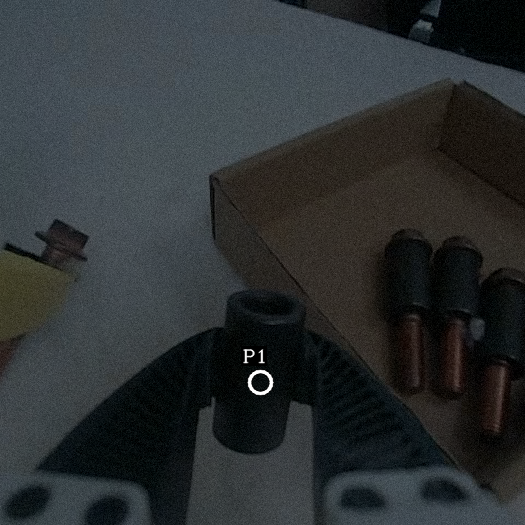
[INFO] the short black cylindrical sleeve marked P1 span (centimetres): 4.0
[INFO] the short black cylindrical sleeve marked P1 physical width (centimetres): 2.1
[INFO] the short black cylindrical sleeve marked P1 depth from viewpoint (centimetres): 11.6
